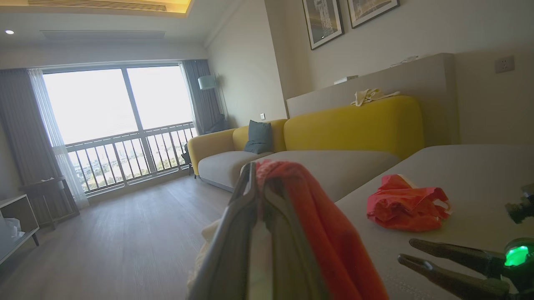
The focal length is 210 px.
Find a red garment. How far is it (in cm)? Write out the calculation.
Pixel: (403, 209)
Opposite edges: (401, 229), (415, 186)
Apparent span = sqrt((415 - 401)^2 + (229 - 186)^2) = 45 px
Actual span ≈ 10.5 cm
Depth = focal length * actual span / apparent span = 210 * 10.5 / 45 = 49.0 cm
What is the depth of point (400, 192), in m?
0.48
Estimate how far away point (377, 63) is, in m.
1.66
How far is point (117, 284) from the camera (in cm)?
106.3
